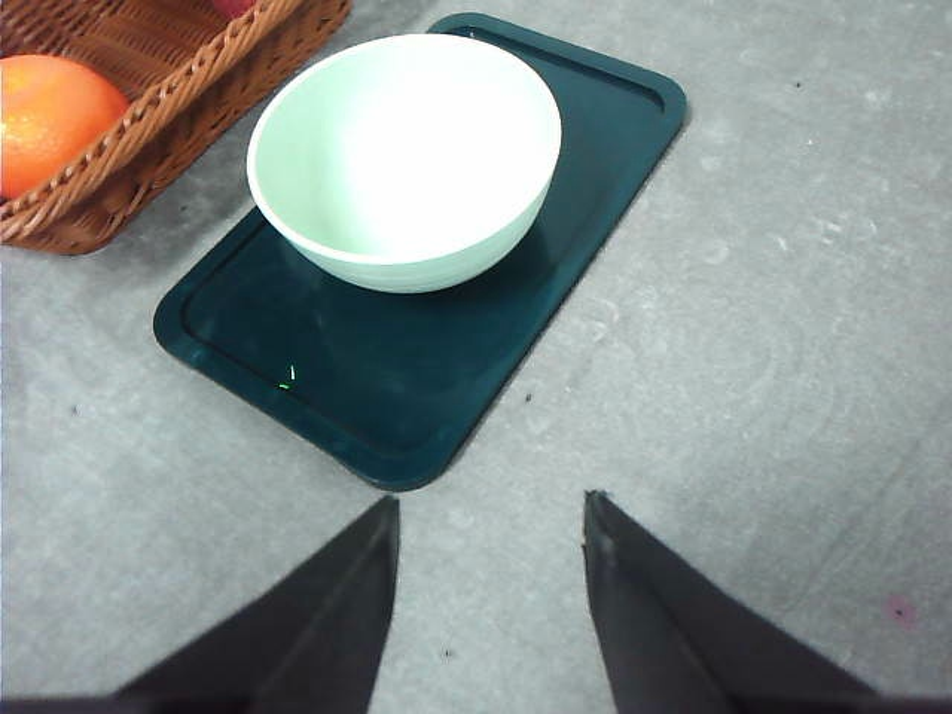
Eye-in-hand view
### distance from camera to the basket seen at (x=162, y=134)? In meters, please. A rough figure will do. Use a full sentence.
Measured from the camera, the basket seen at (x=162, y=134) is 0.34 m away.

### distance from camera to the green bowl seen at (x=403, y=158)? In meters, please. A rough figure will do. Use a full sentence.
Measured from the camera, the green bowl seen at (x=403, y=158) is 0.34 m away.

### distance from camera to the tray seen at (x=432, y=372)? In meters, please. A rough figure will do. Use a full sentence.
Measured from the camera, the tray seen at (x=432, y=372) is 0.30 m away.

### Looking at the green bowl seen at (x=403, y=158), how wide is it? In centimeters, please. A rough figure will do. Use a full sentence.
The true width of the green bowl seen at (x=403, y=158) is 13 cm.

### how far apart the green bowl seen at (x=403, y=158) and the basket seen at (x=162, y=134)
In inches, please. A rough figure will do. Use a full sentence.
The green bowl seen at (x=403, y=158) and the basket seen at (x=162, y=134) sit about 5 in from each other.

